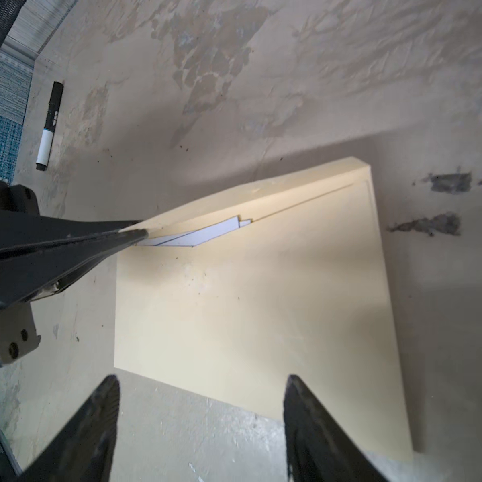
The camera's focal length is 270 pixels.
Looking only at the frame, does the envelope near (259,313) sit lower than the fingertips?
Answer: nope
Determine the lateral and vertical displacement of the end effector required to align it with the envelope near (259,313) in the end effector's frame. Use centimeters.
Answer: 3.3 cm to the right; 2.0 cm down
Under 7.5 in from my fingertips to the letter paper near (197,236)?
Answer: yep
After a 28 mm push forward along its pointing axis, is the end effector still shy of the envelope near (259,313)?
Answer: yep
